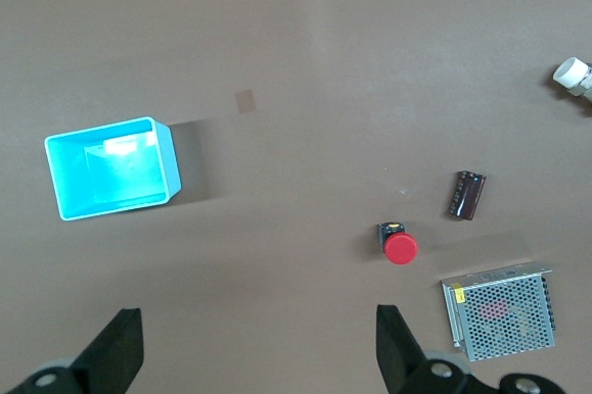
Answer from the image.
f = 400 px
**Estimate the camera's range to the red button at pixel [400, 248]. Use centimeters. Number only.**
46.6

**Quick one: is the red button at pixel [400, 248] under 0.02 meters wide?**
No

